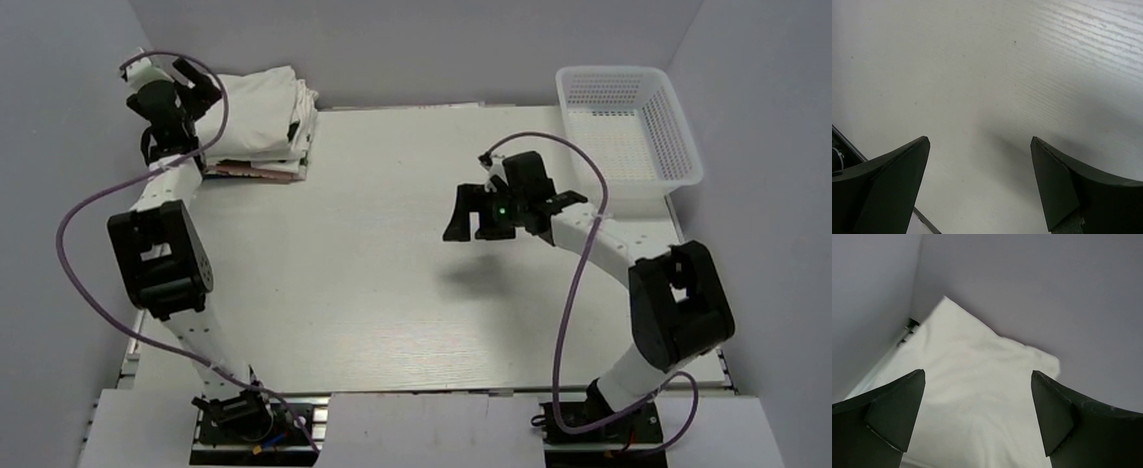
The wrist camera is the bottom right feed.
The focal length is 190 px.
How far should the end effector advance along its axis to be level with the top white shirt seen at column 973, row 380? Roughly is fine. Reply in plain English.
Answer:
Close to 7 centimeters.
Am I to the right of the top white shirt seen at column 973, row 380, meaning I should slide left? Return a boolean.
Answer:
true
